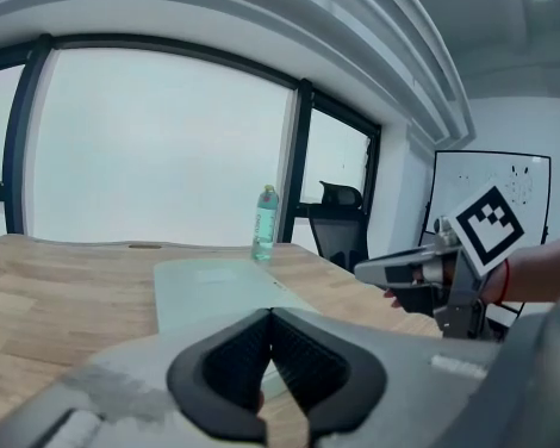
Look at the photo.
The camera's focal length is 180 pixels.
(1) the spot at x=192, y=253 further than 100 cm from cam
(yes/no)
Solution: no
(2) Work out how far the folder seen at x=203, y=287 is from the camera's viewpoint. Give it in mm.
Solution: 304 mm
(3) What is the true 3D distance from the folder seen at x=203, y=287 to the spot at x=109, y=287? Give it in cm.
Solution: 24.8 cm
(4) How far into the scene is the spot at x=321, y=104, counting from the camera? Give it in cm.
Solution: 110.1 cm
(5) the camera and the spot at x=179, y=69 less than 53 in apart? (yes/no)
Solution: yes
